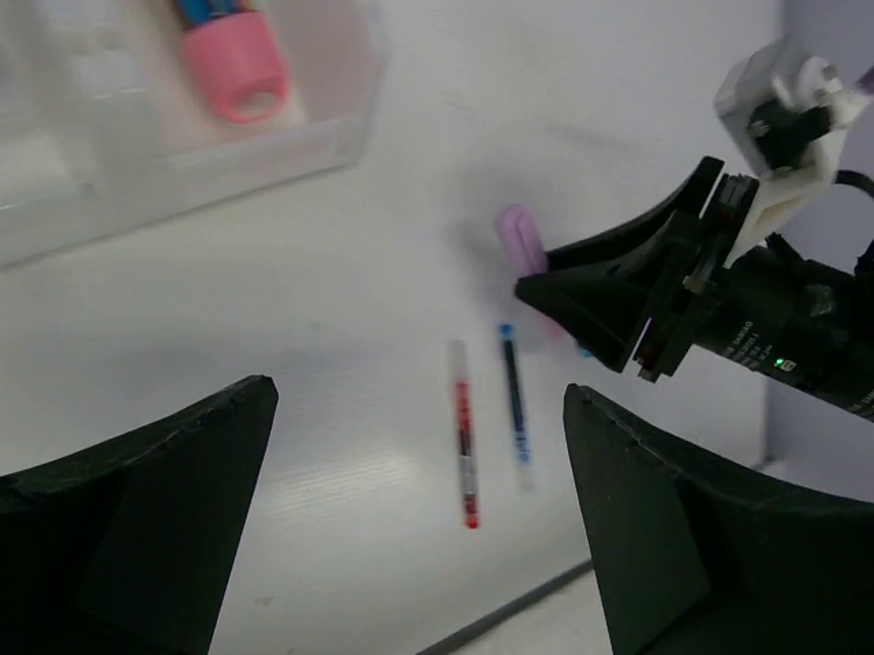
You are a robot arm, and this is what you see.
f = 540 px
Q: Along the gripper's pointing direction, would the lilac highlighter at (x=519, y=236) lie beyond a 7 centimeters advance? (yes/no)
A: yes
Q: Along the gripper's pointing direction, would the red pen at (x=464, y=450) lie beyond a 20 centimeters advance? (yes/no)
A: no
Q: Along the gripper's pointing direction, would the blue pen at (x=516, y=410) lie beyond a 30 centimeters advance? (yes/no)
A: no
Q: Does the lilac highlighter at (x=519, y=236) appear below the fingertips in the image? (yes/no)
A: No.
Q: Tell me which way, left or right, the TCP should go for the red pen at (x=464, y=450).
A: Right, judging by the image.
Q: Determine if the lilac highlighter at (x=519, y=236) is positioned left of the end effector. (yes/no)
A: no
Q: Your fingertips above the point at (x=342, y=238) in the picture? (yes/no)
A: No.
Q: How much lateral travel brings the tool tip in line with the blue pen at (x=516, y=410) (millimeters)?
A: Roughly 67 millimeters right.
